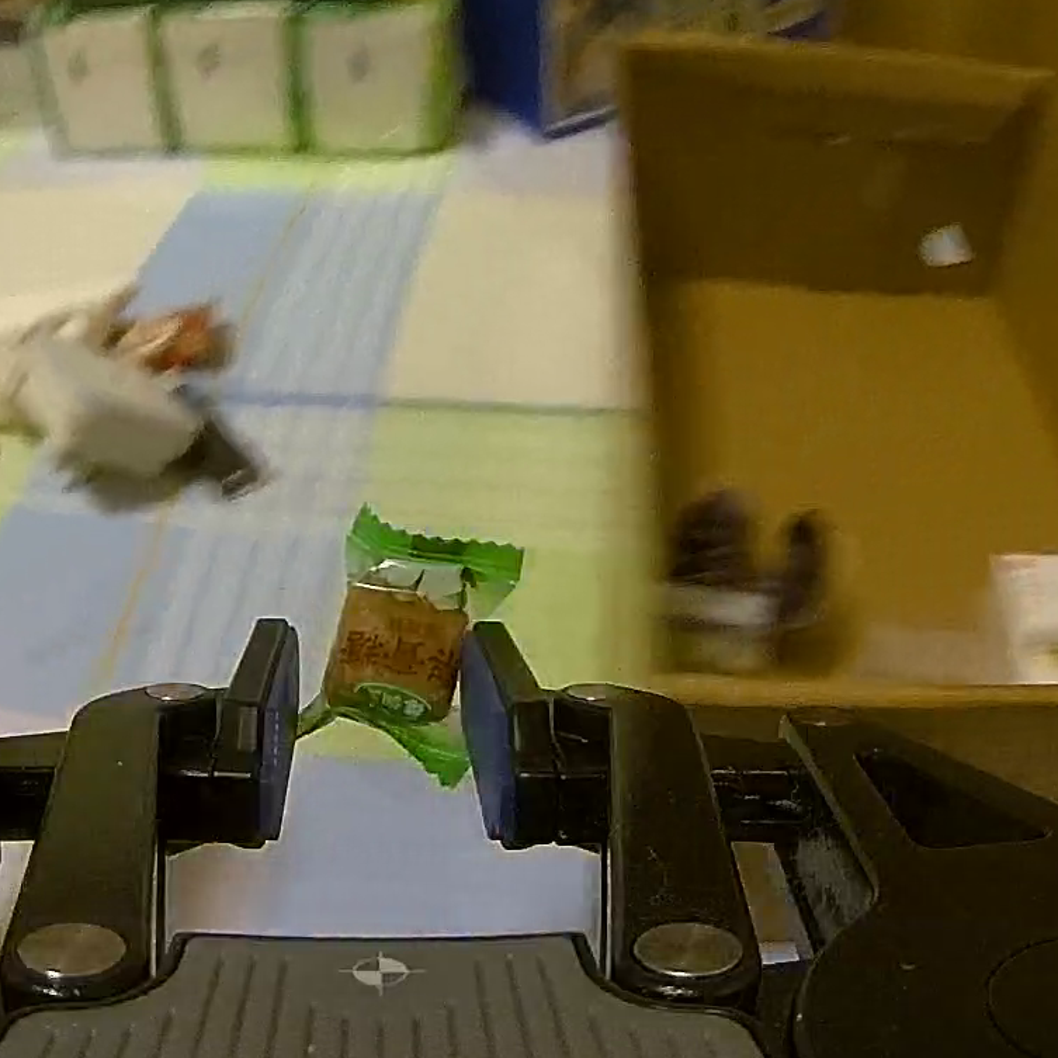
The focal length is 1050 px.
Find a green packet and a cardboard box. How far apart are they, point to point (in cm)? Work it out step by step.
Green packet: at (416, 592), depth ≈ 15.1 cm
Cardboard box: at (923, 314), depth ≈ 47.1 cm
Offset across the image ≈ 27.2 cm
Depth offset = 47.1 − 15.1 = 32.0 cm
Total distance = √(offset across the image² + depth offset²) = √(27.2² + 32.0²) = 42.0 cm
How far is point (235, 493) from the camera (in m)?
0.419
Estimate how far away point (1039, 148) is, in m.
0.414
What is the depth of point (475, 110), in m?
0.661
